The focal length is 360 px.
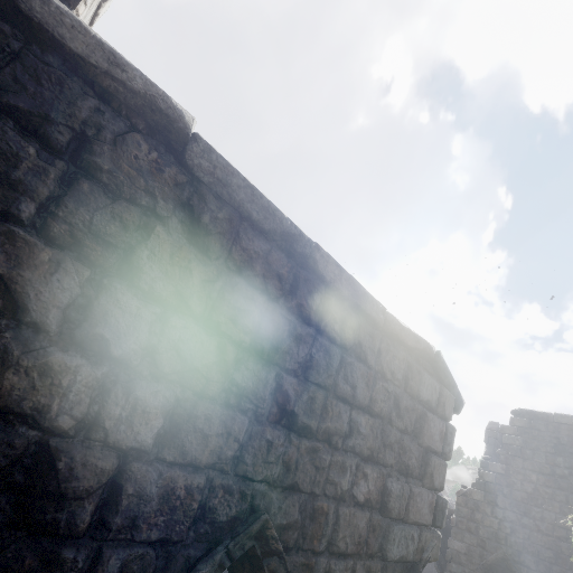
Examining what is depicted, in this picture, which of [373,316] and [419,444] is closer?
[373,316]

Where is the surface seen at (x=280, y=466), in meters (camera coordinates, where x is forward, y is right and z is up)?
(2.61, -0.04, -1.36)

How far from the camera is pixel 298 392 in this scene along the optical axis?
2811 millimetres

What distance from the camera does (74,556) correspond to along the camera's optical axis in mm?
1704

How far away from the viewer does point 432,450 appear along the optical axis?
4210 millimetres

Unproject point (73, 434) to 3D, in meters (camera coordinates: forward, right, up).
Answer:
(1.77, -1.05, -0.74)

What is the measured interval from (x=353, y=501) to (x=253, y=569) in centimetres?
112

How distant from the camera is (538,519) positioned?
1240 centimetres

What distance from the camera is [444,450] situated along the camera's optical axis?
444cm

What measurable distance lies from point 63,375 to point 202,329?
78 centimetres

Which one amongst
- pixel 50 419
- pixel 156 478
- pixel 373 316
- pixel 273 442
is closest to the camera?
pixel 50 419

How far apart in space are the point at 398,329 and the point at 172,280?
2600 mm

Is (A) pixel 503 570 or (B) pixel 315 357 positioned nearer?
(B) pixel 315 357

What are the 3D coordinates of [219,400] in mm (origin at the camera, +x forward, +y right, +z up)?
(2331, -433, -756)

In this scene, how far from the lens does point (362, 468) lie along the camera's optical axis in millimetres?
3278

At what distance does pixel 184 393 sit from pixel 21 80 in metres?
1.76

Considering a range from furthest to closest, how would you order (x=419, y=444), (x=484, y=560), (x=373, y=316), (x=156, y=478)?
(x=484, y=560)
(x=419, y=444)
(x=373, y=316)
(x=156, y=478)

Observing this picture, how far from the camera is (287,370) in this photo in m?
2.75

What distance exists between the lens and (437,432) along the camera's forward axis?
4284mm

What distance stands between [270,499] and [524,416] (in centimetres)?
1626

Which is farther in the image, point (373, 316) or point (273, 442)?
point (373, 316)

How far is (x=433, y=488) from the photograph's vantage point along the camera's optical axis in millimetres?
4141

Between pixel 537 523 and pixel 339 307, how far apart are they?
50.7 ft
